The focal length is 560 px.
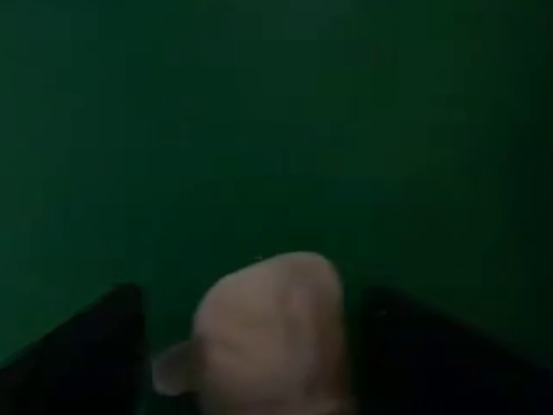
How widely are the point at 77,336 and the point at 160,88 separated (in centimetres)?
8.8

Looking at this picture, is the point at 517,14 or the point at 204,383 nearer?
the point at 204,383

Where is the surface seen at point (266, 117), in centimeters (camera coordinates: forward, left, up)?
(14.2, 0.3, 2.3)

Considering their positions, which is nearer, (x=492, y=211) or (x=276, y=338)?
(x=276, y=338)

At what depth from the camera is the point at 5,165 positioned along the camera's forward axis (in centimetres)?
13.9

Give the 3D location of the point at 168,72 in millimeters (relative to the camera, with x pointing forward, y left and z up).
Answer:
(150, 30, 37)

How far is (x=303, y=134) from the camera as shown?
140mm

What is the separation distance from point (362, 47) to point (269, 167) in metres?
0.043

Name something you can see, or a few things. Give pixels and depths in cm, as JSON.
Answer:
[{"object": "whitish garlic bulb", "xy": [269, 352], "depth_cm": 9.1}]

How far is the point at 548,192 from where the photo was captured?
131mm

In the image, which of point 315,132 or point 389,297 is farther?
point 315,132

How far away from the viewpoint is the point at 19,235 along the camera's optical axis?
0.130 metres

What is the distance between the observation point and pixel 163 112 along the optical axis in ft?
0.473

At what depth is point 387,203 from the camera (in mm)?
131

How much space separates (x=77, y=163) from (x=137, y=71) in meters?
0.032

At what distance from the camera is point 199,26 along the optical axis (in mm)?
156

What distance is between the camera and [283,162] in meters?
0.136

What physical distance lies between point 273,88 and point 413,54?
3.7 centimetres
